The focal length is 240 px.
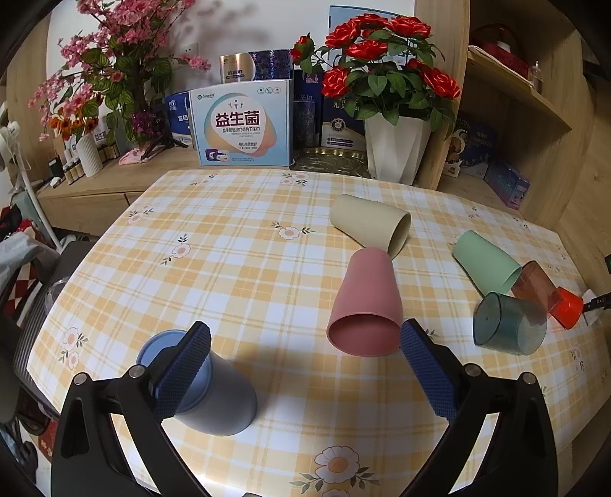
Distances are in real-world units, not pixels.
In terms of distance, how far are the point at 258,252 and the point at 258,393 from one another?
18.9 cm

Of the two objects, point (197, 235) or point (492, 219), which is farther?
point (492, 219)

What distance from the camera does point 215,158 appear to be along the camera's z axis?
1.949 ft

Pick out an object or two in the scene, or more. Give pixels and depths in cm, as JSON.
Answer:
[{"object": "blue-grey cup", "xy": [217, 397], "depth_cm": 11.0}, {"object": "rose pot", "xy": [396, 149], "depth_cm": 44.7}, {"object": "pink cup", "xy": [367, 297], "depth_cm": 19.1}]

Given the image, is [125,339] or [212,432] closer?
[212,432]

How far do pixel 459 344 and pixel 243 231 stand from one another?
1.109ft

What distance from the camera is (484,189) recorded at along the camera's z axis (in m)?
0.605

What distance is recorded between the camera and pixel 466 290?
0.278m

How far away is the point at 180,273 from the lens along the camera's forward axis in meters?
0.288

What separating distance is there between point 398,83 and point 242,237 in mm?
352

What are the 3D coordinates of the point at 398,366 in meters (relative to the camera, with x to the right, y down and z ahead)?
(0.097, 0.115, 0.209)

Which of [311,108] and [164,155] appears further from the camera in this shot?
[164,155]

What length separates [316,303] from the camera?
265 millimetres

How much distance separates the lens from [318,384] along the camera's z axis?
19.8 centimetres

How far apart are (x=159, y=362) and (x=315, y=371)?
0.167m

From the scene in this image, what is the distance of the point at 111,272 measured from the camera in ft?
0.916

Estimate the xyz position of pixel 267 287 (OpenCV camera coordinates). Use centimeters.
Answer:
(-4.4, 4.0, 27.9)

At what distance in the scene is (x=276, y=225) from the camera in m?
0.365
